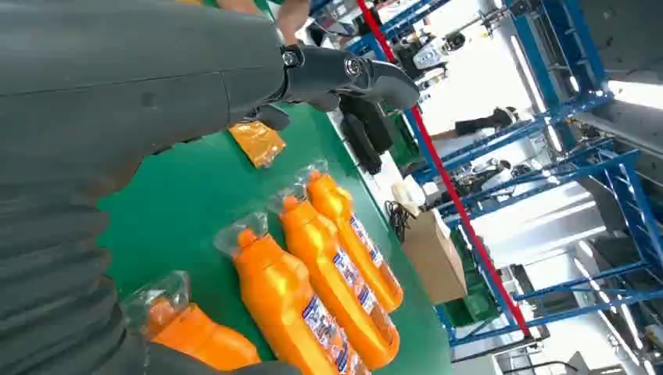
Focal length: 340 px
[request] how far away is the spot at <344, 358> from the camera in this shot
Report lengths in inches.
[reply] 15.2 inches.
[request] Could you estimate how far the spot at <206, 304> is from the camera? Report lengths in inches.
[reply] Its depth is about 13.1 inches.
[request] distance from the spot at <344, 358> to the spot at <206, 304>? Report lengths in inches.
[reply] Straight line: 6.7 inches.
